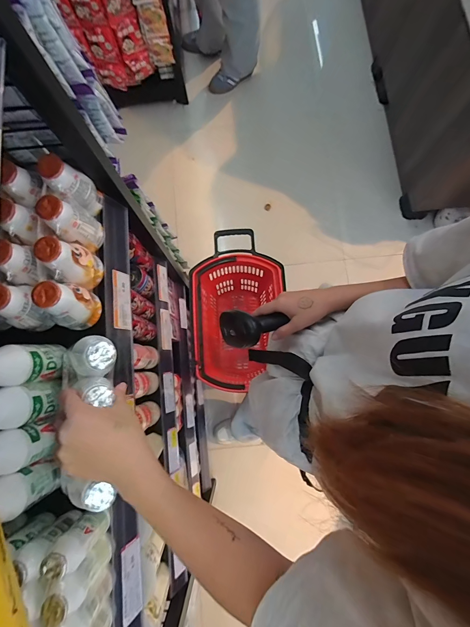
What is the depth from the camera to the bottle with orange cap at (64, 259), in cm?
41.4
